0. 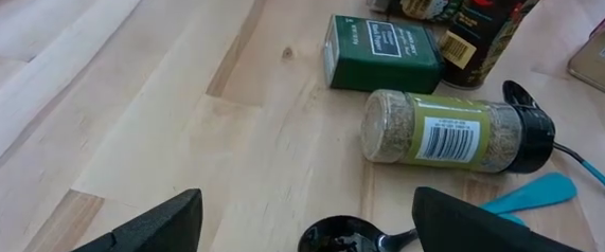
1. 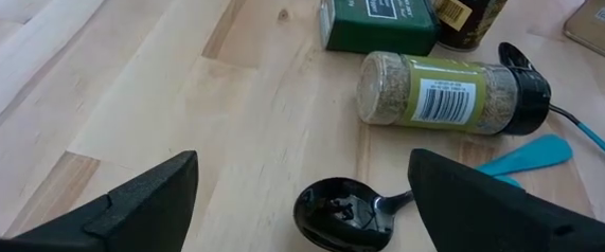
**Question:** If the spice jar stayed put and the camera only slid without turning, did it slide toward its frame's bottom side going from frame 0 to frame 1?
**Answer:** yes

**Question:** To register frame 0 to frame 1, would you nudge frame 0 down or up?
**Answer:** up

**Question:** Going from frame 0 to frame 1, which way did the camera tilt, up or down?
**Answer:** down

